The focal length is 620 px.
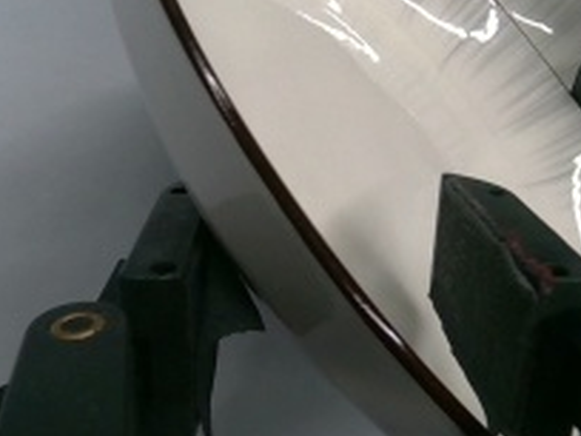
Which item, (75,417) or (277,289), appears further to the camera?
(277,289)

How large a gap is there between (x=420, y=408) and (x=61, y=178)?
104 millimetres

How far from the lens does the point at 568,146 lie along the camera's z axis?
0.687 feet

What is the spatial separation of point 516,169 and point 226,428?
12.6 cm

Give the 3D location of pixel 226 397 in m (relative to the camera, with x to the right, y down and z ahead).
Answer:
(-0.015, 0.041, 0.143)

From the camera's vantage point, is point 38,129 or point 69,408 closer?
point 69,408

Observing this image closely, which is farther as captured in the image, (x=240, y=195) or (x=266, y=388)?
(x=266, y=388)

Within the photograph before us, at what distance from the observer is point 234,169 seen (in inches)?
2.61

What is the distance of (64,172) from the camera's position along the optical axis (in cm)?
14.8

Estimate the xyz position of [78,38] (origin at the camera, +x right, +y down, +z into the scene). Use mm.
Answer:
(-59, -50, 167)

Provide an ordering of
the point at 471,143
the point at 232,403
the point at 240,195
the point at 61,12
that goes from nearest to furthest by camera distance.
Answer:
the point at 240,195, the point at 232,403, the point at 61,12, the point at 471,143

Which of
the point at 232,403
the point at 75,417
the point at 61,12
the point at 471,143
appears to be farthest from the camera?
the point at 471,143

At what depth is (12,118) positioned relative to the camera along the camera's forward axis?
0.147m

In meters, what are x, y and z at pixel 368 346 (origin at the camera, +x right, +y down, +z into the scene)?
(0.010, 0.016, 0.079)

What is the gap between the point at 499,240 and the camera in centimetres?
8.3

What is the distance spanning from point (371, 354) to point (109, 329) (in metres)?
0.033

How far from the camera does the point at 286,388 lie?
151 mm

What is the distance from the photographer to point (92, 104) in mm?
160

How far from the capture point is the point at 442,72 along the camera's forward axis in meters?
0.205

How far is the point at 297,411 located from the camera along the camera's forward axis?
0.150m

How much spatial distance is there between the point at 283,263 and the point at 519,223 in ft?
0.110

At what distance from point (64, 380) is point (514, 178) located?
173 mm
